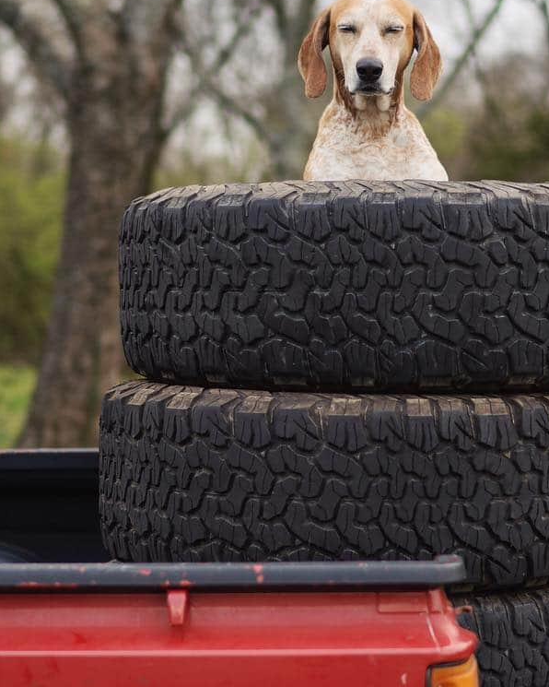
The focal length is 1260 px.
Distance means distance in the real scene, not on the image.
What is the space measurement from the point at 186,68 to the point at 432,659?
2224cm

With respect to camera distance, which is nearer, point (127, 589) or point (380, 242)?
point (127, 589)

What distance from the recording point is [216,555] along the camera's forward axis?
248 centimetres

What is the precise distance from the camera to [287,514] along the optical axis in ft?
7.86

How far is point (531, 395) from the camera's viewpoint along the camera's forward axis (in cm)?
248

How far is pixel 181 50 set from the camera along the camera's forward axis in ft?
53.4

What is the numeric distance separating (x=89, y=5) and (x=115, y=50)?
0.34 m

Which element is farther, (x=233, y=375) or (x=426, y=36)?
(x=426, y=36)

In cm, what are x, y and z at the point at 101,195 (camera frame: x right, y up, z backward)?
(-120, 103, -888)

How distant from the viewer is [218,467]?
2.44 meters

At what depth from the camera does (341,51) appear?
3441mm

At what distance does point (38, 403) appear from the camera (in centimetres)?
906

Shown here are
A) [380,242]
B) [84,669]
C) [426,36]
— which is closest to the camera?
[84,669]

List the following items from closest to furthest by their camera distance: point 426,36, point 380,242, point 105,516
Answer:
point 380,242 < point 105,516 < point 426,36

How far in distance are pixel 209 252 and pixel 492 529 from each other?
765mm

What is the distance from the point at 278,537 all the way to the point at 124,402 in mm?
499

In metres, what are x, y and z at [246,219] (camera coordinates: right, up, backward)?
(-0.05, 0.24, -2.43)

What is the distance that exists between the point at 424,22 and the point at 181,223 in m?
1.27

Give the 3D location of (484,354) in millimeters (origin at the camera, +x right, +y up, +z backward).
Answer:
(401, -21, -2385)

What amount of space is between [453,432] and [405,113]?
4.63 feet

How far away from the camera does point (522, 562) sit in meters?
2.43

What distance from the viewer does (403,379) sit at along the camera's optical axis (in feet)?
7.87
